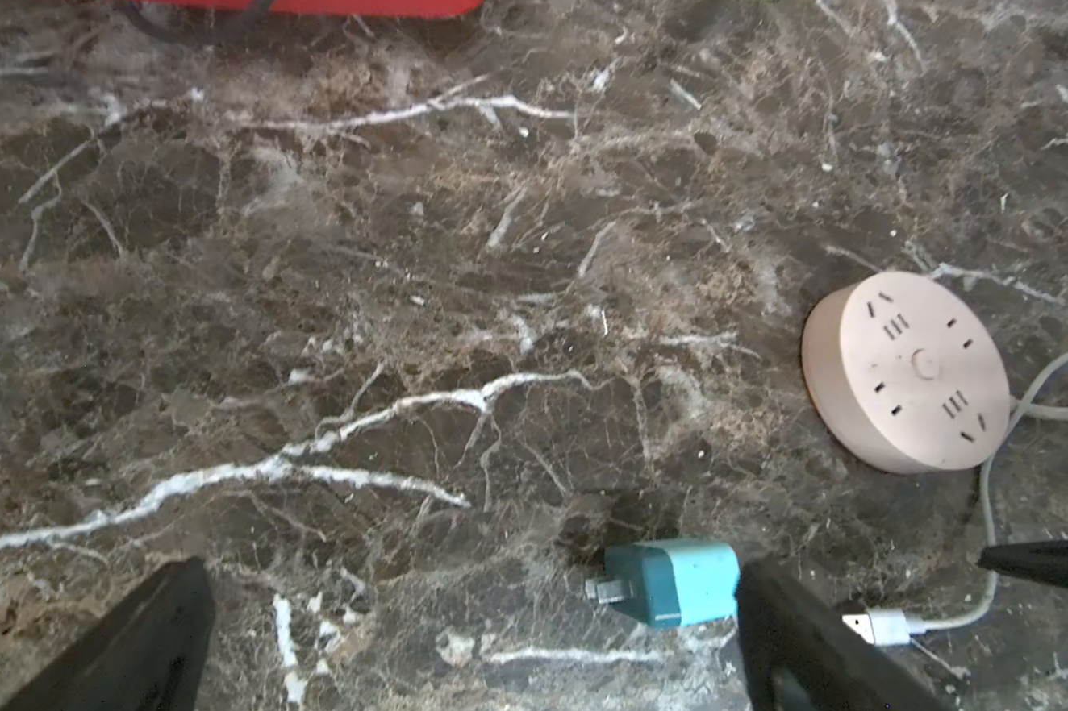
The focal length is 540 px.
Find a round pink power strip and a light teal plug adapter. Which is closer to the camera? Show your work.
Round pink power strip: at (902, 359), depth ≈ 28.9 cm
Light teal plug adapter: at (670, 580), depth ≈ 22.3 cm
Depths: 22.3 < 28.9
Closer: light teal plug adapter
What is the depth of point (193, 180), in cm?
29.0
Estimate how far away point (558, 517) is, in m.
0.264
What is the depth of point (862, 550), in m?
0.282
